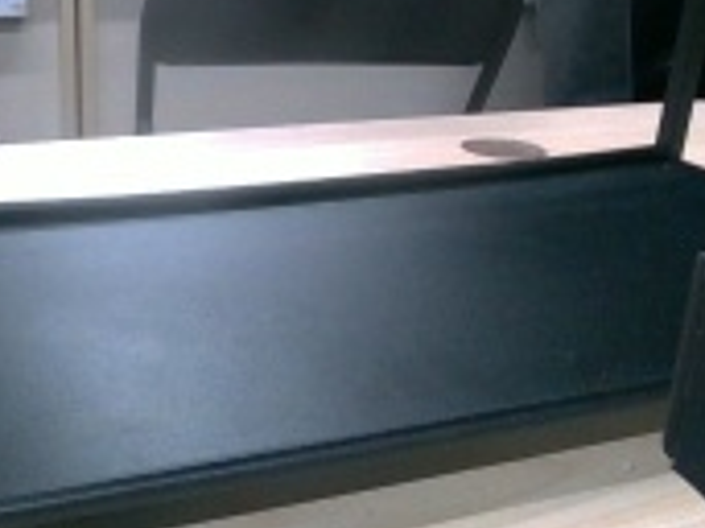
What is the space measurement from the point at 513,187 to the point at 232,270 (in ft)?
0.61

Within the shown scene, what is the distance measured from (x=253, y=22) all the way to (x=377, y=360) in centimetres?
82.0

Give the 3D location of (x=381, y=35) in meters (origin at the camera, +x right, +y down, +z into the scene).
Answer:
(0.030, -0.278, 1.109)

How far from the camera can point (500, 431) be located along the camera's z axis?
258 mm

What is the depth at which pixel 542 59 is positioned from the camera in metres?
1.71

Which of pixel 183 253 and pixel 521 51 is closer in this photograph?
pixel 183 253

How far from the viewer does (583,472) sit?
26.9 cm

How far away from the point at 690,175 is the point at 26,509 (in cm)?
42.8

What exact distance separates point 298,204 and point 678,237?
0.16m

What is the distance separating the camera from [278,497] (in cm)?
23.5

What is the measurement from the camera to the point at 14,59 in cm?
146.7

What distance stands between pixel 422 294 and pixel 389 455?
4.22 inches

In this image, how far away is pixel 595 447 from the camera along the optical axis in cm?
28.2

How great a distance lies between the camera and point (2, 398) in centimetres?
24.2

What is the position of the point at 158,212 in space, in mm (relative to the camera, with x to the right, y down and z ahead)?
(-86, -23, 390)

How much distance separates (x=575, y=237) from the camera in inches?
16.35

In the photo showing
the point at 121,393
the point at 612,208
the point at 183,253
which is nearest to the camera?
the point at 121,393

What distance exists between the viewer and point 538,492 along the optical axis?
258 mm

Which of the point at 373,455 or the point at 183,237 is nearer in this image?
the point at 373,455

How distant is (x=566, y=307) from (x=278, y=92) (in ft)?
4.59

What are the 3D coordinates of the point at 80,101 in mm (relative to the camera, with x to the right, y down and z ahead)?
(-490, -294, 1553)

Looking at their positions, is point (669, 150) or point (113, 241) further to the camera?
point (669, 150)

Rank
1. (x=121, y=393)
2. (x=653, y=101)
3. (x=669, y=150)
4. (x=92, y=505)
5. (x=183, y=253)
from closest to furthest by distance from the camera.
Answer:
1. (x=92, y=505)
2. (x=121, y=393)
3. (x=183, y=253)
4. (x=669, y=150)
5. (x=653, y=101)
